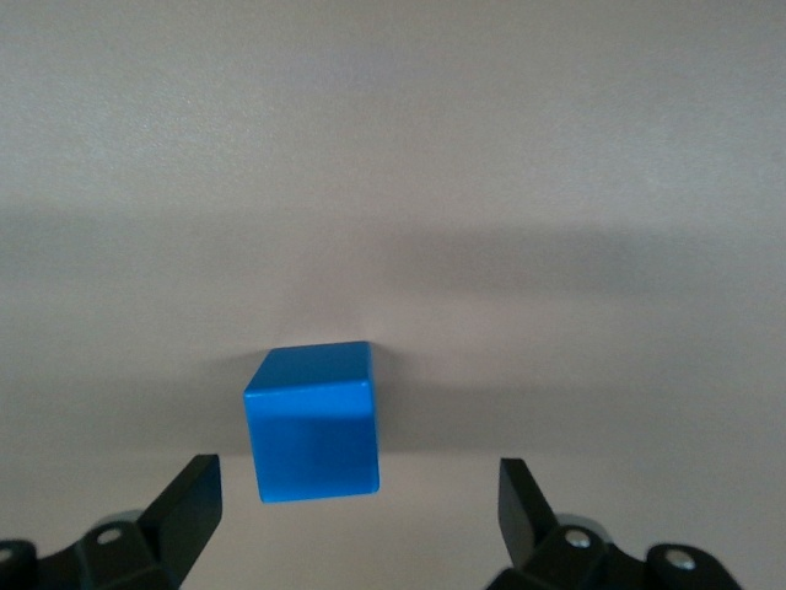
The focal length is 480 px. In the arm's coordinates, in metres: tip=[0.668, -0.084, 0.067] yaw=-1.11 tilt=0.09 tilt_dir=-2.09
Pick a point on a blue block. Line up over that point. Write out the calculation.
Blue block: at (310, 393)
Going straight down, the gripper lands at: (365, 440)
Offset right in the image ~ -0.020 m
Offset up in the image ~ 0.020 m
Image right, in the arm's axes = (cos(yaw), sin(yaw)) = (cos(-1.11), sin(-1.11)) = (0.445, -0.896)
Image up, in the arm's axes = (-sin(yaw), cos(yaw)) = (0.896, 0.445)
Move = offset right * image right + offset up * image up = -0.020 * (0.445, -0.896) + 0.020 * (0.896, 0.445) = (0.009, 0.027) m
Goal = tip + move = (0.668, -0.084) + (0.009, 0.027) = (0.677, -0.057) m
Length of the move = sqrt(0.009**2 + 0.027**2) = 0.028 m
Already lined up (within 0.02 m)? 0.028 >= 0.02, so no
